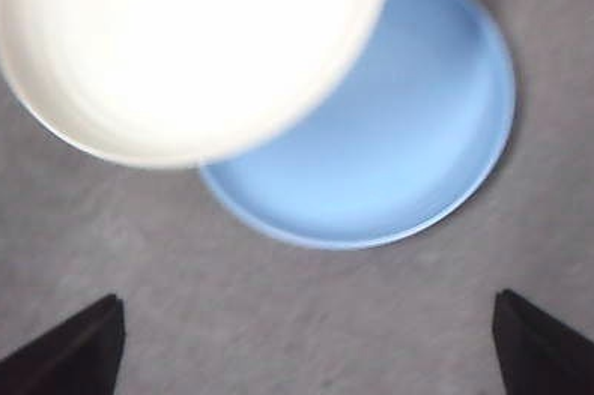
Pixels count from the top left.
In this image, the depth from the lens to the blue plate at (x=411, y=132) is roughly 42.6 cm.
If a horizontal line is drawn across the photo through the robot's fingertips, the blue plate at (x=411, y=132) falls above it.
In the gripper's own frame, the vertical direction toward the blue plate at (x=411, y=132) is down.
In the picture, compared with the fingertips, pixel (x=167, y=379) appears lower.
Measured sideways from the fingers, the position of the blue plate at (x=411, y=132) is 6.4 cm right.
